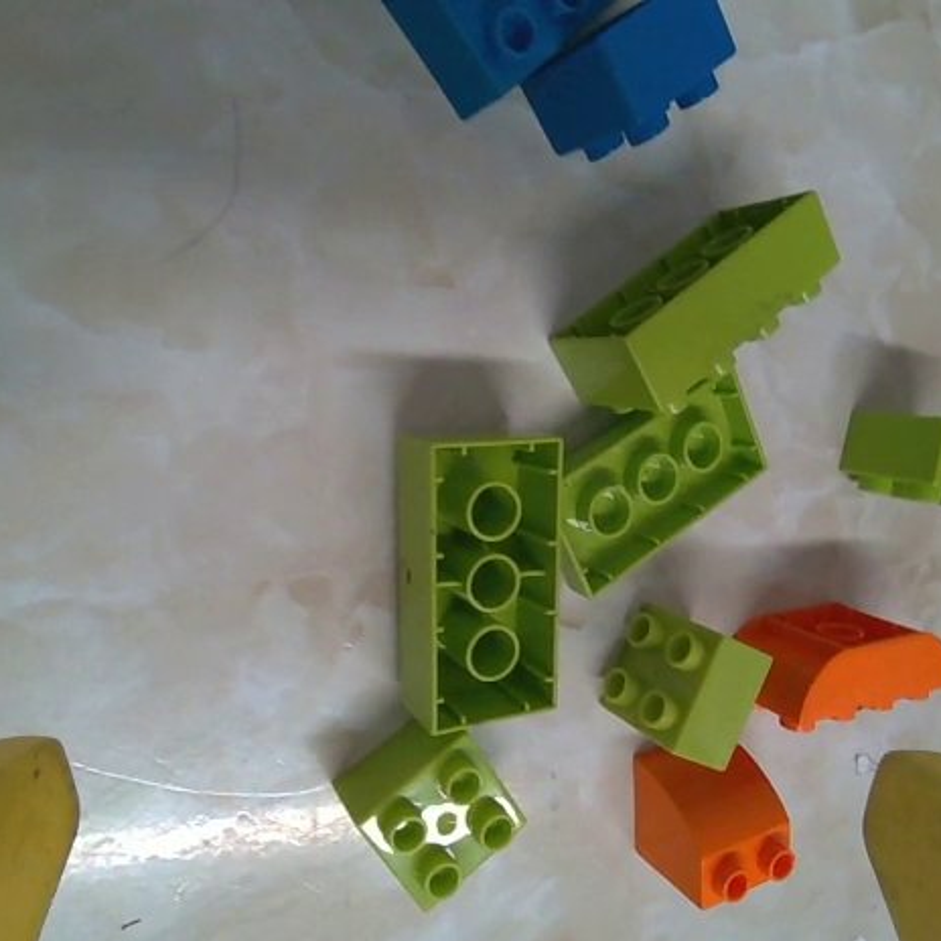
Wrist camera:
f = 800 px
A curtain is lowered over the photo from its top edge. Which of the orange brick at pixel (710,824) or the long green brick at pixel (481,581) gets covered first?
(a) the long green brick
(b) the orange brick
a

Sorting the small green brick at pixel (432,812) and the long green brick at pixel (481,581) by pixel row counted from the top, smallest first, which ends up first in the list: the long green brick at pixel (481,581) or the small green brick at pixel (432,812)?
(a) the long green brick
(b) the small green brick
a

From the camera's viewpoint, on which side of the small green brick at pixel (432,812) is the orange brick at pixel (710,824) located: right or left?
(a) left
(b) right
b

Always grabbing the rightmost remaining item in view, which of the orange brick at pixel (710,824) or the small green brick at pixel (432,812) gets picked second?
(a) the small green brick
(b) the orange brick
a

